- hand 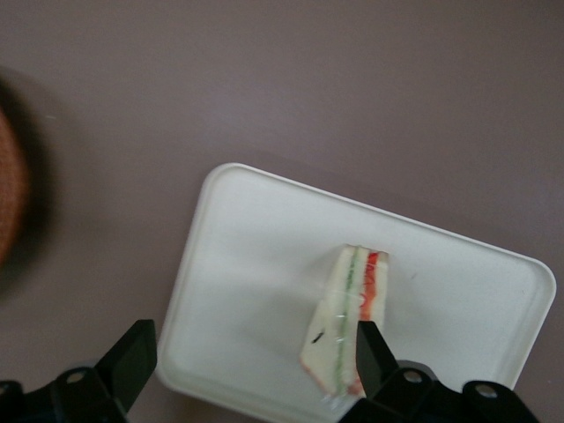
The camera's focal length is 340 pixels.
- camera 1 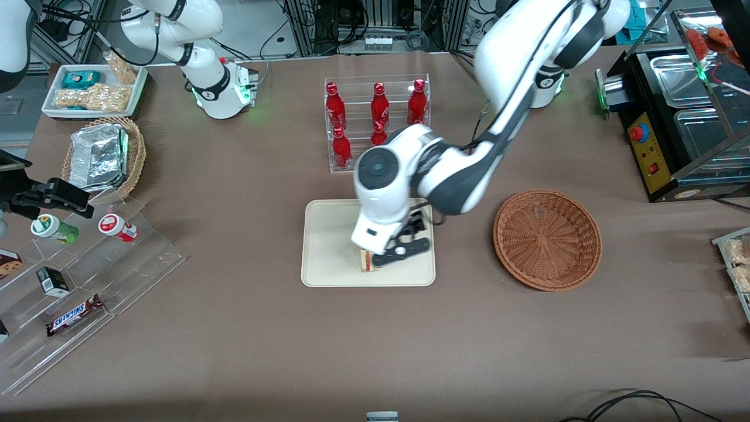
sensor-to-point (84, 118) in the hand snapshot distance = 365mm
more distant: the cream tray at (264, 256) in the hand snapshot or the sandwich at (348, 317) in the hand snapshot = the cream tray
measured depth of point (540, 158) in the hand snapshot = 341mm
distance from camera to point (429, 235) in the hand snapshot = 356mm
